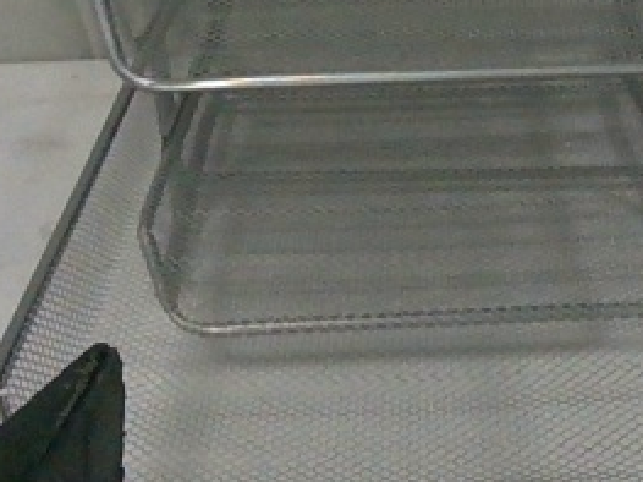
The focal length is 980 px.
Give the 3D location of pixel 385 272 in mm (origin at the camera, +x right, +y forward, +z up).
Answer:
(35, 529, -16)

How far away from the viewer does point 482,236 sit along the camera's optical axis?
21.58 inches

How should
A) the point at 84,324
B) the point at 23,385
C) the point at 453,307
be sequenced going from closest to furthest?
1. the point at 23,385
2. the point at 84,324
3. the point at 453,307

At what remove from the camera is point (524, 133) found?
0.621m

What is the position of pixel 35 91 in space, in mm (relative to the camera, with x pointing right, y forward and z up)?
(-209, 726, 111)

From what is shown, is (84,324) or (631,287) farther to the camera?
(631,287)

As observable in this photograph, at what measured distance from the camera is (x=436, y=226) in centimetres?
55.7

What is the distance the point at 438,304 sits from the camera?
1.659 feet

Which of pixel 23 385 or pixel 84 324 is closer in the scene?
pixel 23 385

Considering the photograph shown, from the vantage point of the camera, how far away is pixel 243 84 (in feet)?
1.182

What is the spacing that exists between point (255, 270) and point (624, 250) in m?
0.202

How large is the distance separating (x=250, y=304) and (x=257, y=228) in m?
0.065

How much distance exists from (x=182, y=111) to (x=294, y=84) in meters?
0.160

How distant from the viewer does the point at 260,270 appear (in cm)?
53.8

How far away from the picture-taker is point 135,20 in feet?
1.524

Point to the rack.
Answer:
[429, 18]

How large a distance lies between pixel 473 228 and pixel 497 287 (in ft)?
0.167

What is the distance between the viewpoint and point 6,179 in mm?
636
